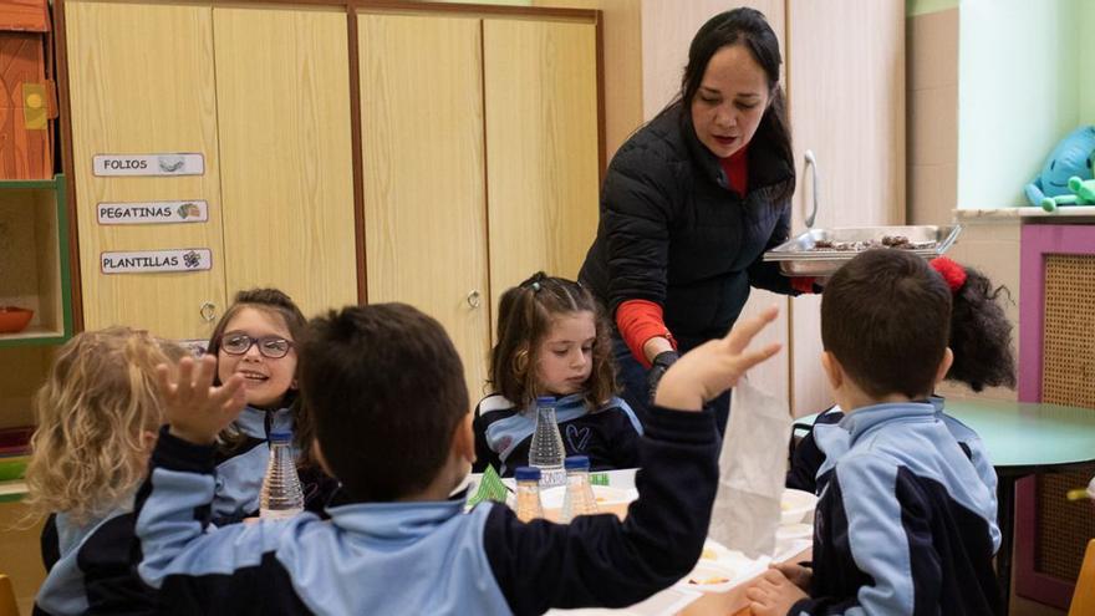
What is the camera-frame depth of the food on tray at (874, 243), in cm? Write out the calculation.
Opposite edges: (813, 244), (934, 242)
Actual size across the line of sight ≈ 28.3 cm
Size in the image = √((934 - 813)² + (244 - 242)²) = 121 px
Focal length ≈ 1120 px
Depth = focal length · actual size / size in the image = 1120 · 28.3 / 121 = 262.0 cm
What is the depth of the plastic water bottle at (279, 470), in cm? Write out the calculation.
Opposite edges: (281, 431), (281, 518)
Actual size across the line of sight ≈ 14.2 cm
Size in the image = 518 - 431 = 87 px
Depth = focal length · actual size / size in the image = 1120 · 14.2 / 87 = 182.8 cm
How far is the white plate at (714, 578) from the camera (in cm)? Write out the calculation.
Opposite edges: (686, 577), (737, 576)
Actual size across the line of sight ≈ 7.7 cm
Size in the image = √((737 - 686)² + (577 - 576)²) = 51 px
Depth = focal length · actual size / size in the image = 1120 · 7.7 / 51 = 169.1 cm
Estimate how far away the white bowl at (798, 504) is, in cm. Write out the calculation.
Opposite edges: (789, 488), (789, 525)
Actual size across the line of sight ≈ 6.6 cm
Size in the image = 525 - 488 = 37 px
Depth = focal length · actual size / size in the image = 1120 · 6.6 / 37 = 199.8 cm
